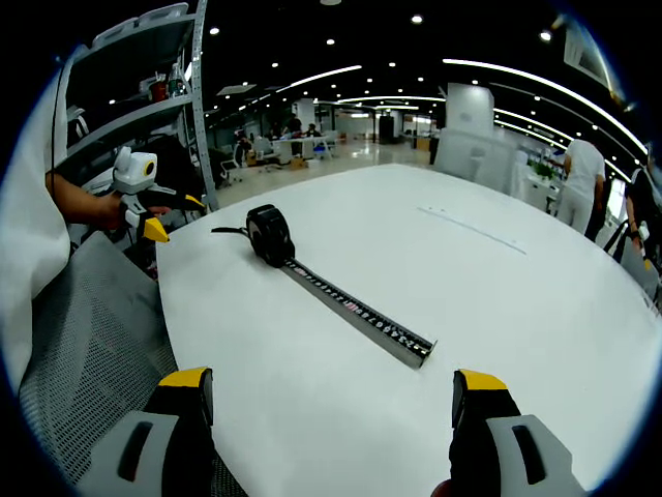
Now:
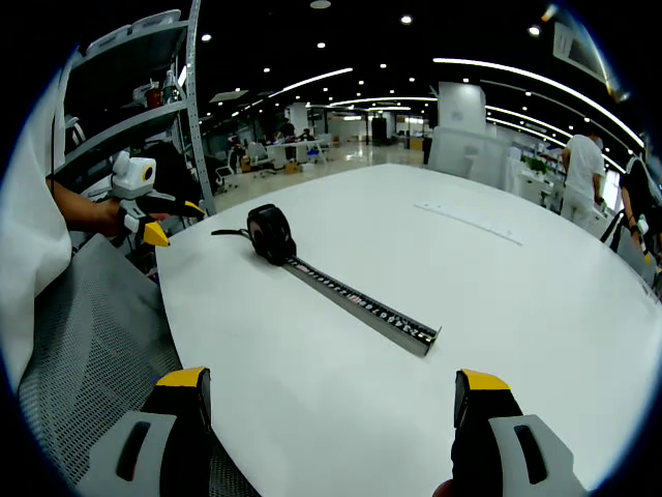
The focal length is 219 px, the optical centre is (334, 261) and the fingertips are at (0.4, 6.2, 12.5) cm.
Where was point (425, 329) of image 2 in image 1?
[420, 341]
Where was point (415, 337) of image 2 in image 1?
[410, 348]
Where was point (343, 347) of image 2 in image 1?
[337, 355]
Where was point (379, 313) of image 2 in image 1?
[375, 322]
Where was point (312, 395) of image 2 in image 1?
[308, 398]
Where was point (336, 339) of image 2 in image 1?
[331, 346]
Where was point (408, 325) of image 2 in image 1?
[403, 336]
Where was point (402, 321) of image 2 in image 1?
[398, 332]
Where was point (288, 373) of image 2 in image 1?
[281, 378]
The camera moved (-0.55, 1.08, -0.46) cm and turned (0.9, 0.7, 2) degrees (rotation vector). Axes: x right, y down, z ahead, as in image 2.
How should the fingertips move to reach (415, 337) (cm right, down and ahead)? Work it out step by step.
In image 1: (410, 348)
Lens distortion: too large to triangulate
Estimated depth ≈ 19.6 cm
Right of the camera ≈ 7.9 cm
Down from the camera ≈ 7.4 cm
Offset = (right, down, depth) − fingertips = (7.9, 7.4, 19.6) − (0.4, 6.2, 12.5) = (7.5, 1.2, 7.1) cm
If I closed now, would that point be between the fingertips? no
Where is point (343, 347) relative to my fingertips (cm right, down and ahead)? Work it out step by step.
In image 1: (337, 355)
Lens distortion: too large to triangulate
Estimated depth ≈ 20.6 cm
Right of the camera ≈ 1.0 cm
Down from the camera ≈ 8.5 cm
Offset = (right, down, depth) − fingertips = (1.0, 8.5, 20.6) − (0.4, 6.2, 12.5) = (0.6, 2.3, 8.1) cm
If I closed now, would that point be between the fingertips? no
